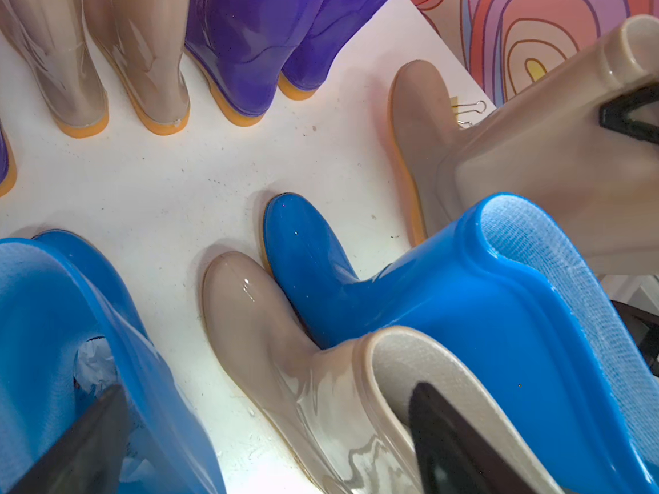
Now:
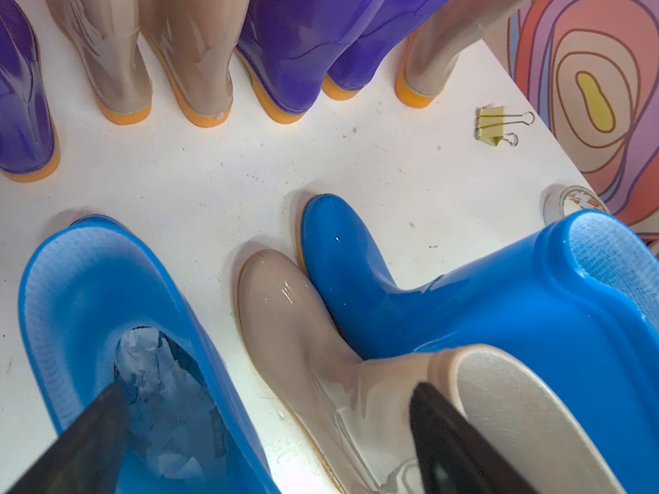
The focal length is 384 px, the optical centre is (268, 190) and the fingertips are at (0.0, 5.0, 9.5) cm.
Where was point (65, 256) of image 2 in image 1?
out of view
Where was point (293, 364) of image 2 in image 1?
[257, 361]
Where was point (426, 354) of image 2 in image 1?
[356, 339]
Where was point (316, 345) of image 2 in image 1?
[278, 340]
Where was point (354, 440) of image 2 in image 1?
[313, 430]
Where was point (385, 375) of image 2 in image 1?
[329, 363]
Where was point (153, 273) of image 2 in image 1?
[74, 284]
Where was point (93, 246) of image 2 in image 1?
[17, 261]
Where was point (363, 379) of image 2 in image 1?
[314, 369]
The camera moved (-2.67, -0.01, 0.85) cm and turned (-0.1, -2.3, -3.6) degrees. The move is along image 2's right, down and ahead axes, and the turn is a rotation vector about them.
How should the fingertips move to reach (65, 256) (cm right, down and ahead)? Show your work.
Match in image 1: out of view, so can't triangulate
Depth: about 13.4 cm
Right of the camera = (x - centre x) * depth / focal length = (65 - 268) * 13.4 / 384 = -7.1 cm
Down from the camera = (y - centre y) * depth / focal length = (256 - 190) * 13.4 / 384 = 2.3 cm
From the fingertips = (right, down, depth) - fingertips = (-7.1, 2.3, 13.4) - (0.0, 5.0, 9.5) = (-7.1, -2.7, 3.9) cm
If I closed now, would that point be between the fingertips? no
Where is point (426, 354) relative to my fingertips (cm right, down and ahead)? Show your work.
Match in image 1: (356, 339)
Lens distortion: small
Corrected for the turn = (356, 339) rotated by (0.1, 2.3, 3.6) degrees = (363, 345)
Parallax in x = 363 - 426 = -63 px
Pixels from centre = 363 - 268 = 95 px
Depth = (focal length * move right - pixels from centre * move ahead) / parallax = (384 * (-2.67) - 95 * 0.85) / (-63) = (-1025.28 - 80.75) / (-63) = -1106.03 / (-63) = 17.6 cm
Right of the camera: about 7.3 cm
Down from the camera: about 7.0 cm
From the fingertips = (right, down, depth) - fingertips = (7.3, 7.0, 17.6) - (0.0, 5.0, 9.5) = (7.3, 2.0, 8.1) cm
If I closed now, would that point be between the fingertips? no
